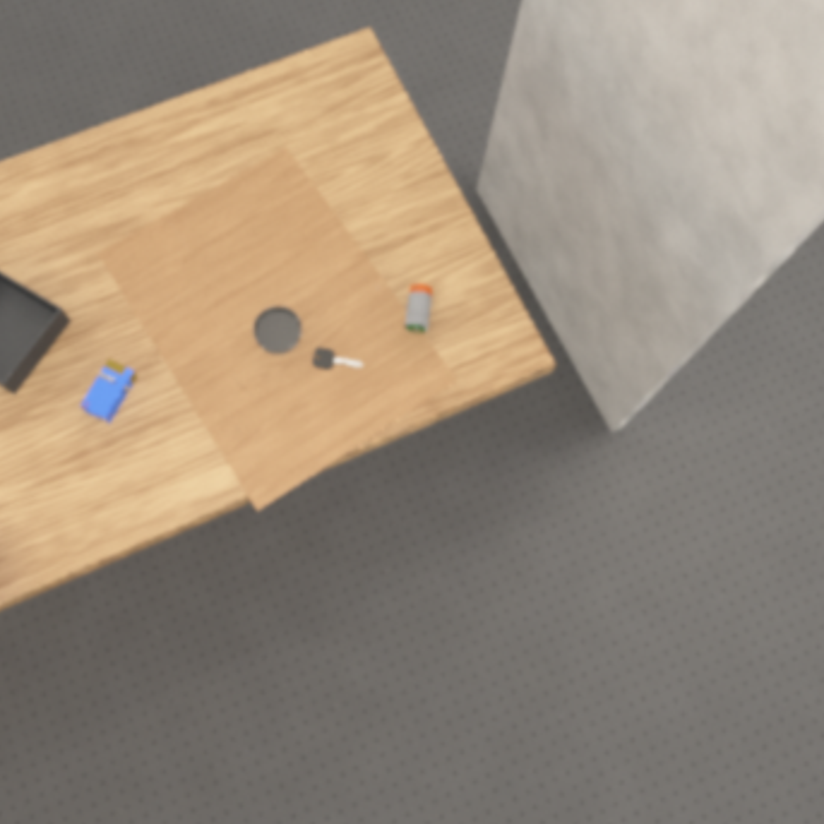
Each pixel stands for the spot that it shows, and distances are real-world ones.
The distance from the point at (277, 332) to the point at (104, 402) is 20.3 centimetres.
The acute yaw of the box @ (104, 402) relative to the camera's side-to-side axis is 65°.
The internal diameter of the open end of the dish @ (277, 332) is 5.2 centimetres.
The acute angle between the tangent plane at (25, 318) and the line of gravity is 90°.
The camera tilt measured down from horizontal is 73°.
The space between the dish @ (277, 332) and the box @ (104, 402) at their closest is 13.6 centimetres.
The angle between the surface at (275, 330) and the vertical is 88°.
